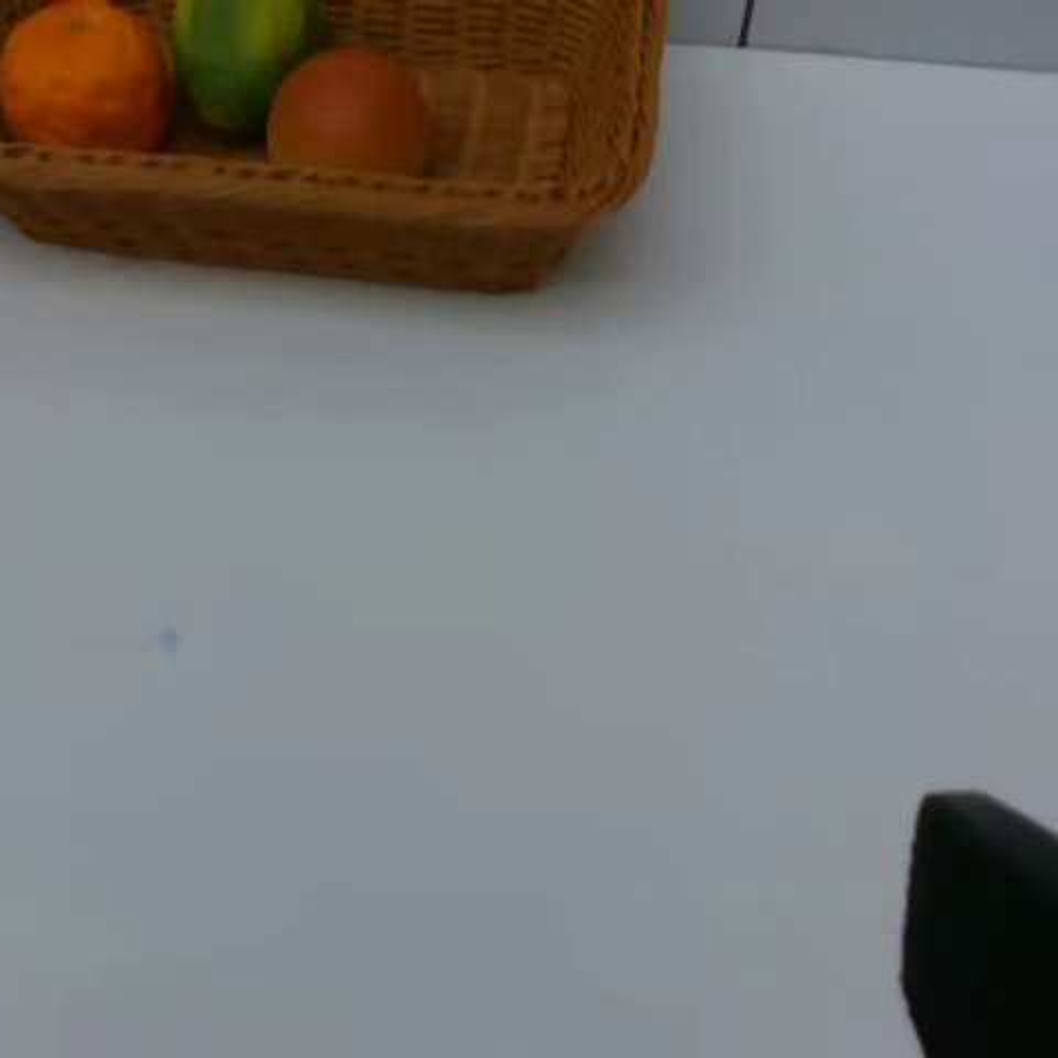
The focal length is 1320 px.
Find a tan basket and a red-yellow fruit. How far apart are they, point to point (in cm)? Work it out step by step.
Tan basket: at (541, 87), depth ≈ 60.6 cm
Red-yellow fruit: at (349, 111), depth ≈ 50.8 cm
Difference across the image ≈ 9.7 cm
Depth difference = 60.6 - 50.8 = 9.8 cm
Distance = √(difference across the image² + depth difference²) = √(9.7² + 9.8²) = 13.8 cm
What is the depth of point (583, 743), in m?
0.412
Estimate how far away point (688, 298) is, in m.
0.535
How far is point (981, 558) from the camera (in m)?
0.450
